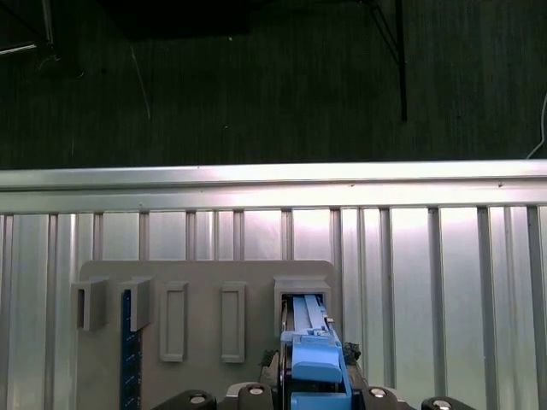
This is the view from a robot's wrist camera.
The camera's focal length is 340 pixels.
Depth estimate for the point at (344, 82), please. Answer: 108.5 centimeters
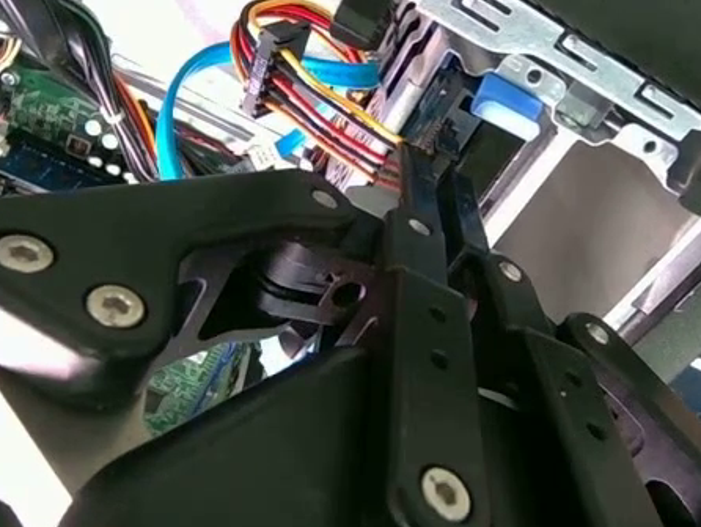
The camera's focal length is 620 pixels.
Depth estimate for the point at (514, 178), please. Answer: 16.3 centimeters
